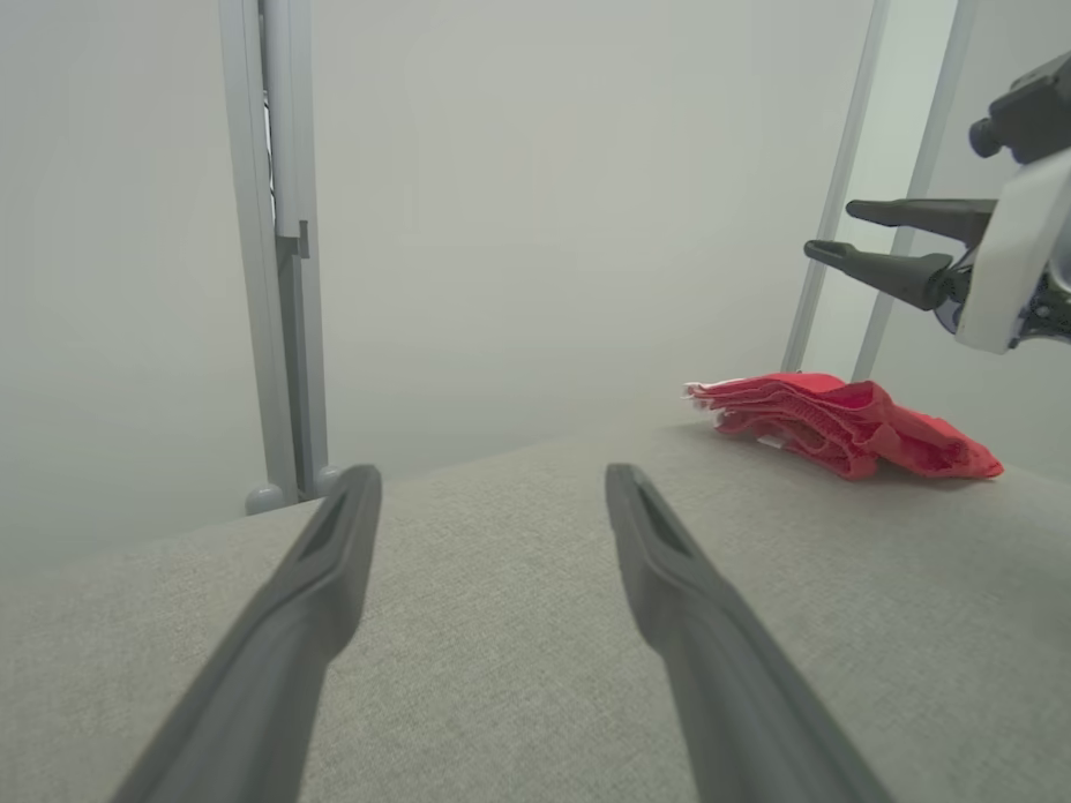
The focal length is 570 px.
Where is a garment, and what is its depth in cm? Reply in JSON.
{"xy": [844, 426], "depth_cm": 35.7}
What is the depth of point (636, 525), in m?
0.090
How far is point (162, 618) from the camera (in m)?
0.225
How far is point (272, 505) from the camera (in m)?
0.599
